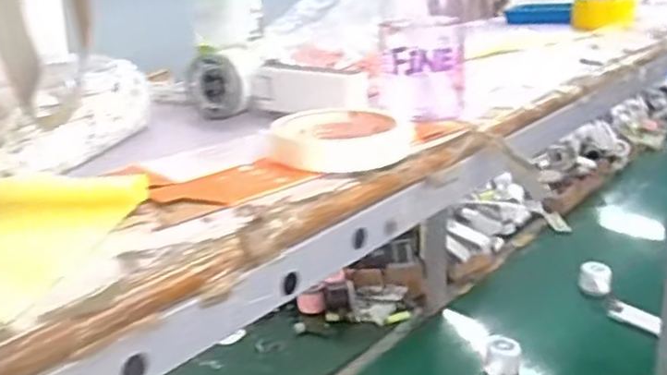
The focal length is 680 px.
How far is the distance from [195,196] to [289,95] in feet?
0.656

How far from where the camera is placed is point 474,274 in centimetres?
151.4

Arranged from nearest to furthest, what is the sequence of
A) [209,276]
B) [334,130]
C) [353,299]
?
[209,276], [334,130], [353,299]

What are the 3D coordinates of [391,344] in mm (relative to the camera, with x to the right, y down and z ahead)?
(105, 287, 1278)

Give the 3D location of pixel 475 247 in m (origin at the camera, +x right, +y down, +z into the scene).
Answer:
(0.297, 0.126, 1.467)

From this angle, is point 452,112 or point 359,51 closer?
point 452,112

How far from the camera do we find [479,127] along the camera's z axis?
538mm

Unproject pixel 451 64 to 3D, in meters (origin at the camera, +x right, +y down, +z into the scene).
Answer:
(0.093, -0.098, 0.542)

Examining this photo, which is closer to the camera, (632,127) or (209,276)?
(209,276)

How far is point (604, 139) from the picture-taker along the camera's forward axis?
2146 mm

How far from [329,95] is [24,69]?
255 mm

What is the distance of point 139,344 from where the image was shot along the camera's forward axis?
31.0cm

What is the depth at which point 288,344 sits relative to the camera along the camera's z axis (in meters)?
1.281

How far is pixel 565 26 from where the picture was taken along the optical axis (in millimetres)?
1086

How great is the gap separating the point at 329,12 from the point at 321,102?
7.71 inches

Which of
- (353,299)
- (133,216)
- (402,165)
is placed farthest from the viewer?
(353,299)

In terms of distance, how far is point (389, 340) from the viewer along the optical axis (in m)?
1.285

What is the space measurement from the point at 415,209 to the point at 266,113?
188 millimetres

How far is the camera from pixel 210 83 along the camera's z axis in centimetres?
60.0

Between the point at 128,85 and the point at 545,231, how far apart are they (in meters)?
1.434

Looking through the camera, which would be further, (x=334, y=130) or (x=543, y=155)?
(x=543, y=155)

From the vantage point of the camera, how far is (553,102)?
24.79 inches

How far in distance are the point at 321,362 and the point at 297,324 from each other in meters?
0.120
